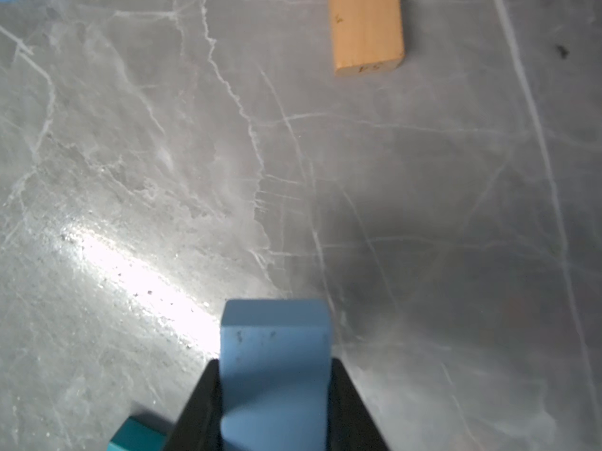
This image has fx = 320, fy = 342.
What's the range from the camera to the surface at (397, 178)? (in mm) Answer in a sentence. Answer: The distance between the lens and the surface at (397, 178) is 139 millimeters.
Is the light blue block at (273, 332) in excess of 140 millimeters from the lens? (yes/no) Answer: No
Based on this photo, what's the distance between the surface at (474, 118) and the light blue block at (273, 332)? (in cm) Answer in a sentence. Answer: The distance of the surface at (474, 118) from the light blue block at (273, 332) is about 11.4 centimeters.
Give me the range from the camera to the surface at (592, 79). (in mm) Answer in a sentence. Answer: The surface at (592, 79) appears at a camera distance of 135 millimeters.
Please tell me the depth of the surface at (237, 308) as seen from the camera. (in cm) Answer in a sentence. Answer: From where the picture was taken, the surface at (237, 308) is about 8.6 centimeters away.
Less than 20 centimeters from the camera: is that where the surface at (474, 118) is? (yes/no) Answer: Yes
